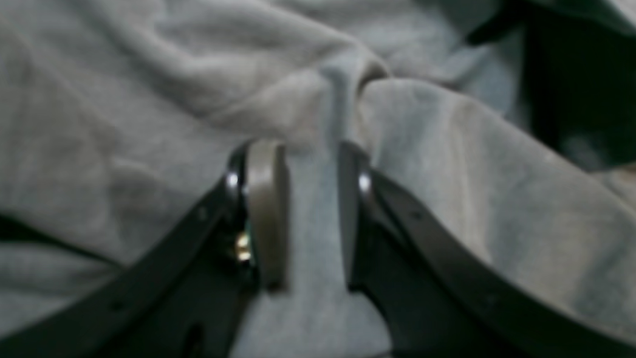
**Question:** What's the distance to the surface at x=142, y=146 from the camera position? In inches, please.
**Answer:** 4.0 inches.

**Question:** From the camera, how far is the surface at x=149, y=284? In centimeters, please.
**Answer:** 6.0 centimeters.

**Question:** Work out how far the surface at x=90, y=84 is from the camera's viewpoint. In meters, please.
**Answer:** 0.098 meters.

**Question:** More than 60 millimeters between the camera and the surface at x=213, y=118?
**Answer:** Yes.

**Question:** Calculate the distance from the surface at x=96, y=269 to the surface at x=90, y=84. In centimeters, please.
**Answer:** 5.5 centimeters.

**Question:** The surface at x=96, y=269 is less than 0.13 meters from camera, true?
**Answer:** Yes.

